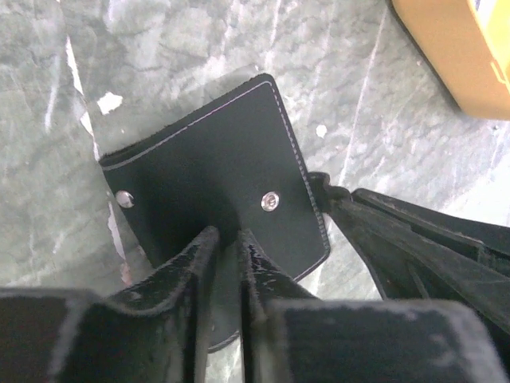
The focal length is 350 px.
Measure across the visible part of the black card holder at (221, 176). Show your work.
True size ≈ 8.2 cm
Opposite edges: (142, 247), (305, 164)
Apparent size = √((305 - 142)² + (247 - 164)²) = 183 px
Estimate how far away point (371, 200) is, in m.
0.138
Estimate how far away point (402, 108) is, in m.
0.227
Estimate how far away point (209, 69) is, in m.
0.141
